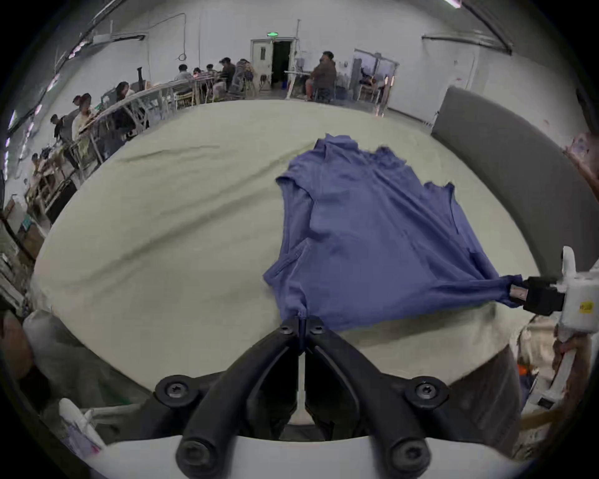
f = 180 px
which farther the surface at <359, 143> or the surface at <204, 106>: The surface at <204, 106>
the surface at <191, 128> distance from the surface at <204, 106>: 64 cm
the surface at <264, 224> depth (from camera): 26 cm
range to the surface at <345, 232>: 25 cm
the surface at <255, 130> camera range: 51 cm
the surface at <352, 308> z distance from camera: 17 cm
